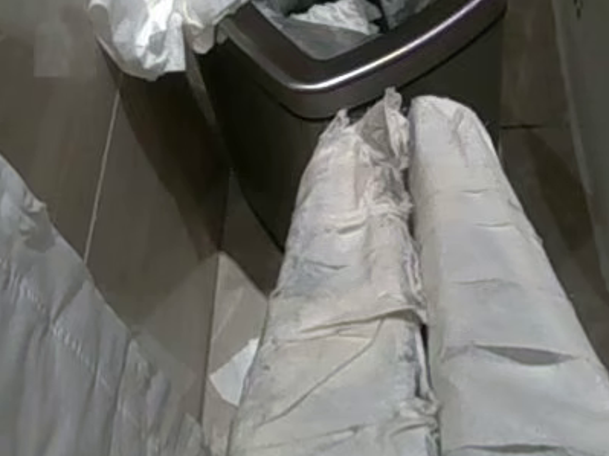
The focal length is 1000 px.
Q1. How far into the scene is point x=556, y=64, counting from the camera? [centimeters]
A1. 96.1cm.

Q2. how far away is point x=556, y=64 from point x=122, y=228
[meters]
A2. 0.506m.

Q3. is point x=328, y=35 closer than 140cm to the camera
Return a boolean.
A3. True

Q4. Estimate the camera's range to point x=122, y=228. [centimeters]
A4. 64.9cm.

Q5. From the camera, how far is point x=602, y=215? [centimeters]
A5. 84.9cm.

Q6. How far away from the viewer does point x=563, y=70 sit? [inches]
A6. 37.2in.

